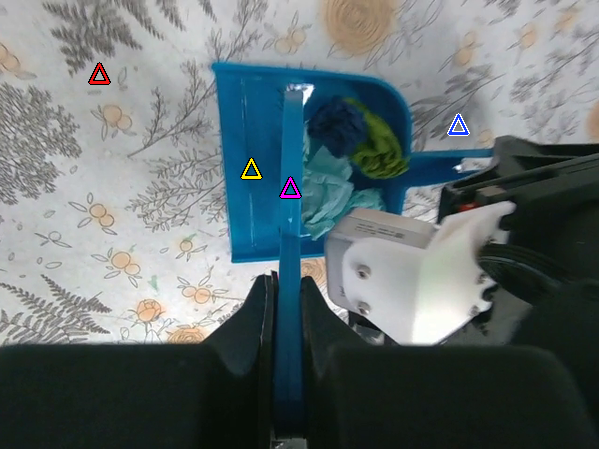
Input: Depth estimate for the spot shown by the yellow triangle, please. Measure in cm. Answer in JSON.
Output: {"value_cm": 25.7}
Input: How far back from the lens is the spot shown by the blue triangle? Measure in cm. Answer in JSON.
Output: {"value_cm": 28.3}
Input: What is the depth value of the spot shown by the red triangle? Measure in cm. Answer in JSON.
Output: {"value_cm": 21.8}
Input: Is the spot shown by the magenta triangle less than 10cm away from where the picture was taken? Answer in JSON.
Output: {"value": false}
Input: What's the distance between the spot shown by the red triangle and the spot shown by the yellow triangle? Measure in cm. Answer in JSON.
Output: {"value_cm": 10.0}
